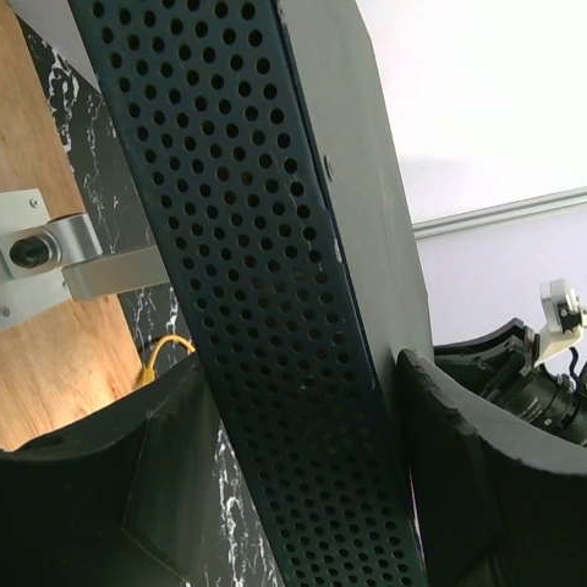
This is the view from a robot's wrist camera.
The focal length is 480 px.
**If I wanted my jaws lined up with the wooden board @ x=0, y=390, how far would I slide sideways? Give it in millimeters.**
Roughly 231 mm left.

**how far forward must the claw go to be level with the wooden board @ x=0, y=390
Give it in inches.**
Roughly 3.5 in.

